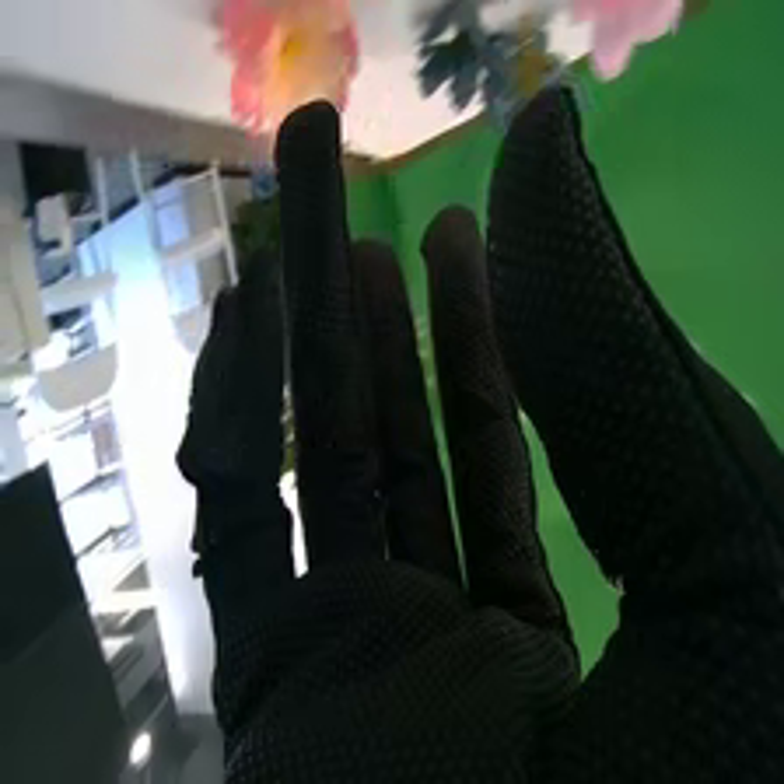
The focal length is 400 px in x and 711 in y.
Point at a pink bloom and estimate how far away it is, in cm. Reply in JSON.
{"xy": [288, 54], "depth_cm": 11.7}
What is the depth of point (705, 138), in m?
0.997
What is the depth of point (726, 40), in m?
0.963
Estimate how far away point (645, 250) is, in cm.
106.8
